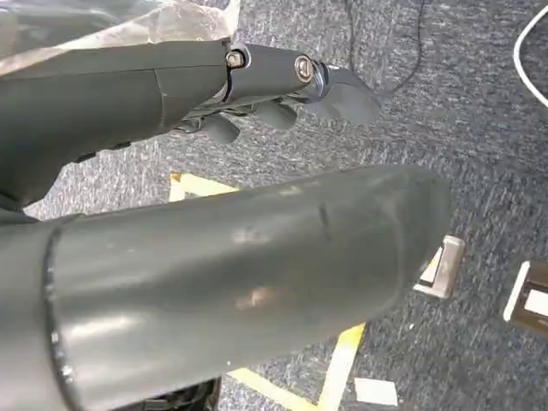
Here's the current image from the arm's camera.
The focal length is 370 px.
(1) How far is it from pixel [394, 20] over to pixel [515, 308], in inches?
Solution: 21.7
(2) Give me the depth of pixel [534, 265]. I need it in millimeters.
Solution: 614
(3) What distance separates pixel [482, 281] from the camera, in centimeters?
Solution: 65.6
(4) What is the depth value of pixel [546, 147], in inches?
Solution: 22.8
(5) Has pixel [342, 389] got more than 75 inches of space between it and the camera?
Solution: no
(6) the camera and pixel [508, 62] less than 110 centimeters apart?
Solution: yes
